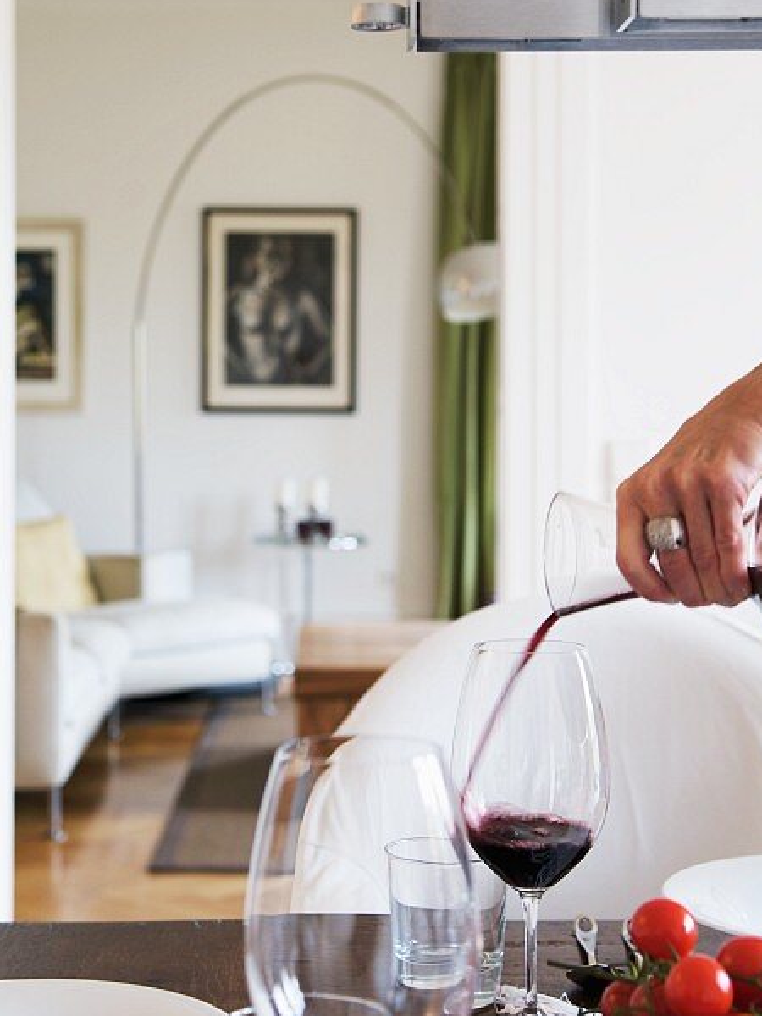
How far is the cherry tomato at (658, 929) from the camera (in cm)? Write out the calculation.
Opposite edges: (626, 930), (698, 930)
Actual size ≈ 3.6 cm
Apparent size = 698 - 626 = 72 px
Focal length ≈ 1710 px
Distance from the camera = focal length · actual size / apparent size = 1710 · 3.6 / 72 = 85.5 cm
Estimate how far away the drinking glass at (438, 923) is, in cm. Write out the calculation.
Opposite edges: (438, 837), (438, 989)
Actual size ≈ 6.4 cm
Apparent size = 989 - 837 = 152 px
Distance from the camera = focal length · actual size / apparent size = 1710 · 6.4 / 152 = 72.0 cm
